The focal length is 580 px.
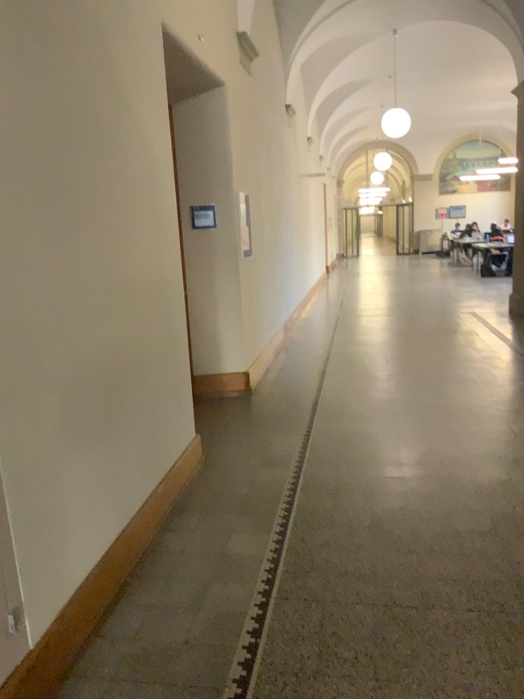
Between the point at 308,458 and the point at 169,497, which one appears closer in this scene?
the point at 169,497

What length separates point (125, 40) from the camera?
2754 mm

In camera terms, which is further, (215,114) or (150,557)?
(215,114)

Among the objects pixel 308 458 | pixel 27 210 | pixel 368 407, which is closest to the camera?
pixel 27 210

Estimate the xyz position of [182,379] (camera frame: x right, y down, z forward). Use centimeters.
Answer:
(-49, 24, 366)

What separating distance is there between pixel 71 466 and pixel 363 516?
1.57 metres

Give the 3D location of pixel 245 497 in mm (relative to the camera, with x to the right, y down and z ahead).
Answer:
(-87, 886, 3311)

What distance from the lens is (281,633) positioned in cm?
220

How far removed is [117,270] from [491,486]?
235cm

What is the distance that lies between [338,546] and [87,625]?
46.2 inches

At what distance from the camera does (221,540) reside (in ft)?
9.37

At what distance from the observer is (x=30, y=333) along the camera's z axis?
1.91 metres

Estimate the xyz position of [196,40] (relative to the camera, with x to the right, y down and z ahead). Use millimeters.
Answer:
(-432, -2018, 3891)

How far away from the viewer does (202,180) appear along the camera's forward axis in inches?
196

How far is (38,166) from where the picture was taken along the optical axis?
6.47 ft

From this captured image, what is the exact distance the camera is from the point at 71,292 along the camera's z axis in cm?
219

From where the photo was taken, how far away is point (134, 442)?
2.80 meters

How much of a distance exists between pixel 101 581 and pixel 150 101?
2.35m

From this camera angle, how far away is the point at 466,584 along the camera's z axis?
2.41m

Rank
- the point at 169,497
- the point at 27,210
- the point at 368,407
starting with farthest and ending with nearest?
1. the point at 368,407
2. the point at 169,497
3. the point at 27,210

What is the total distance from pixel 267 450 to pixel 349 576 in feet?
5.00

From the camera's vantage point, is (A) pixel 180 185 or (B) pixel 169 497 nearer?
(B) pixel 169 497

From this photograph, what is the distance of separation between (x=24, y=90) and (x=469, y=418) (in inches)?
146
